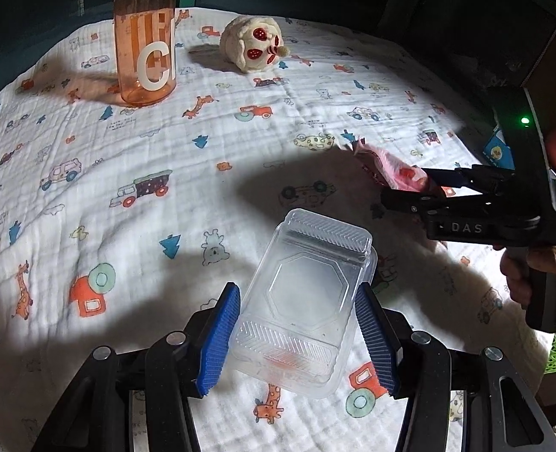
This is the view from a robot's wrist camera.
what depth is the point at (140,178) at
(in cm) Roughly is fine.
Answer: 20 centimetres
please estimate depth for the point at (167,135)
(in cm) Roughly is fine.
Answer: 24 centimetres
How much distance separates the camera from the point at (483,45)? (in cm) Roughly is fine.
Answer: 40 centimetres
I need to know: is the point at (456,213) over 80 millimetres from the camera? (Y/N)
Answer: Y
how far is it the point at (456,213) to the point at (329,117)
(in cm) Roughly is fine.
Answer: 21 centimetres
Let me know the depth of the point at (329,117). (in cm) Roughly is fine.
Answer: 30 centimetres
